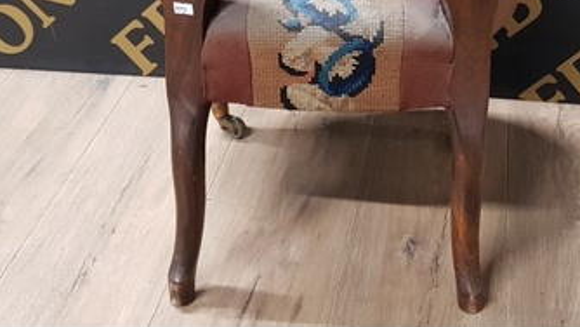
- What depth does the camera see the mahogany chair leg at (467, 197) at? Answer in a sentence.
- Looking through the camera, the mahogany chair leg at (467, 197) is about 1.87 metres away.
